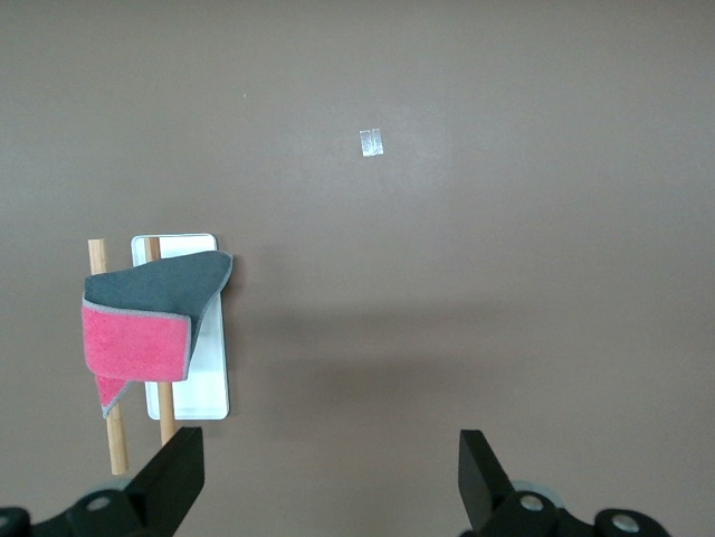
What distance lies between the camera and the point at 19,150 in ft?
1.740

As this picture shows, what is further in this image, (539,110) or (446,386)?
(446,386)

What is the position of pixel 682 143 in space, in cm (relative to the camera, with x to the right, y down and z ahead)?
(37.1, -15.0, 49.6)

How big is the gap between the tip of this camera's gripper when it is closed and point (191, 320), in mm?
340

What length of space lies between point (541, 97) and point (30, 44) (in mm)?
606

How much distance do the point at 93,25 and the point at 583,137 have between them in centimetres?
59.1

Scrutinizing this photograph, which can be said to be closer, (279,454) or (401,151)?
(401,151)

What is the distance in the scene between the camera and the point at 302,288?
1.763 ft

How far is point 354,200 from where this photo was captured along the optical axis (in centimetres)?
52.1

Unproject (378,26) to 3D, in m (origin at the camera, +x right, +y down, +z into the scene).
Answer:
(0.020, -0.283, 0.494)

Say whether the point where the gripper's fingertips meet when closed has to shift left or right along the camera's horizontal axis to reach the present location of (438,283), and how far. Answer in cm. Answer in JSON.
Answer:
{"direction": "right", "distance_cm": 10.5}

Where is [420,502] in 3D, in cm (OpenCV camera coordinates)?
(7.9, 30.2, 56.8)

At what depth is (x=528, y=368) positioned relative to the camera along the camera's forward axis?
538 mm

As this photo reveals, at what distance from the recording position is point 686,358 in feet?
1.732

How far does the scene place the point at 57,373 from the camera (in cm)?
56.7

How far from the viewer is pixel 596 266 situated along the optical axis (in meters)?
0.518

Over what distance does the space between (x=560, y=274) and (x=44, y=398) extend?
27.00 inches

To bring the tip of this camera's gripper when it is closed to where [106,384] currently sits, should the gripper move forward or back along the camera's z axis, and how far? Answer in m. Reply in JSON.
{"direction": "forward", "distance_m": 0.256}

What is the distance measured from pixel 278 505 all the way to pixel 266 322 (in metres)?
0.251

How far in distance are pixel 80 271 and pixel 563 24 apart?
0.652m

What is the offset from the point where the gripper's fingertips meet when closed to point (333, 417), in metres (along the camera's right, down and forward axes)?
(-0.025, 0.124, 0.393)

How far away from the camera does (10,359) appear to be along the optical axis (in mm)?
567

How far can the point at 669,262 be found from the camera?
514 mm

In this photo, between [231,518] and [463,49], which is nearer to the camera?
[463,49]

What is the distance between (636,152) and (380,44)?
32.3 centimetres
